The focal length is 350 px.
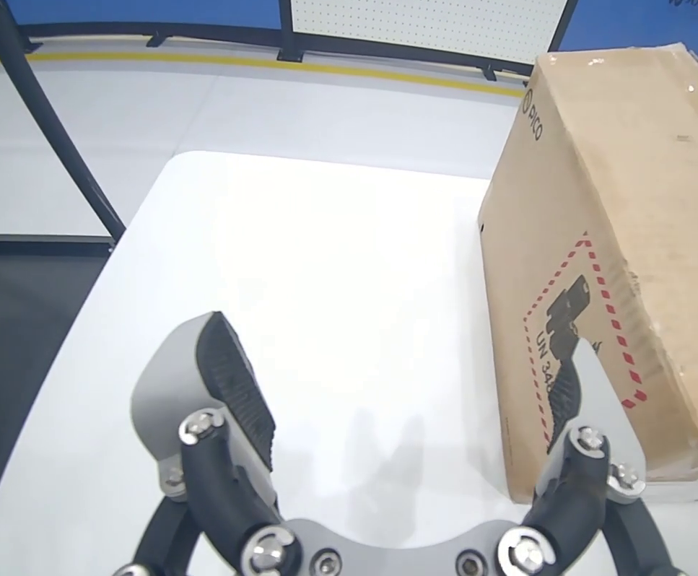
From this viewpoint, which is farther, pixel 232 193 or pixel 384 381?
pixel 232 193

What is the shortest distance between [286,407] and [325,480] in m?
0.06

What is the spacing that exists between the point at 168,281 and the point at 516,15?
7.655ft

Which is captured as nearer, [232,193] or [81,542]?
[81,542]

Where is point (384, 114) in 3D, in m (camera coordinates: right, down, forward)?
(0.176, -0.856, 1.770)

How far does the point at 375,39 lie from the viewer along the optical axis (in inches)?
78.15

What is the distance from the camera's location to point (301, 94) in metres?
1.83

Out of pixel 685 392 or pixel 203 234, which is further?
pixel 203 234

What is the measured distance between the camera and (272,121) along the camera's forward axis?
5.506 feet

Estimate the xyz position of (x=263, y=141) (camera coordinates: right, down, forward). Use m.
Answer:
(-0.359, -0.617, 1.575)

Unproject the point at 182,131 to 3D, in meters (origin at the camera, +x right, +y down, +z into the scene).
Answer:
(-0.698, -0.660, 1.603)

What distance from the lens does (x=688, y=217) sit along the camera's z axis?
0.465 ft

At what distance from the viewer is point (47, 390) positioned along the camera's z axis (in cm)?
26.3

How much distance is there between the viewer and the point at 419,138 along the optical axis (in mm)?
1652

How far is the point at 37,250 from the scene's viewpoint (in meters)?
0.62

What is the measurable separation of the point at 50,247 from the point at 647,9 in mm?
2780

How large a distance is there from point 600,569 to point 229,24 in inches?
99.21

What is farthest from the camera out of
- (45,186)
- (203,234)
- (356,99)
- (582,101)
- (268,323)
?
(356,99)

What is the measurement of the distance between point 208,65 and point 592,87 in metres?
2.23

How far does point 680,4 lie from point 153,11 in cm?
281.9

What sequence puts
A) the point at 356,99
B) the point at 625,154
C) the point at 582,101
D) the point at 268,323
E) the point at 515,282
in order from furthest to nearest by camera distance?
the point at 356,99 → the point at 268,323 → the point at 515,282 → the point at 582,101 → the point at 625,154

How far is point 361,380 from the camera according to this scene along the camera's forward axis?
0.28 metres

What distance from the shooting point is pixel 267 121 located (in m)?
1.68
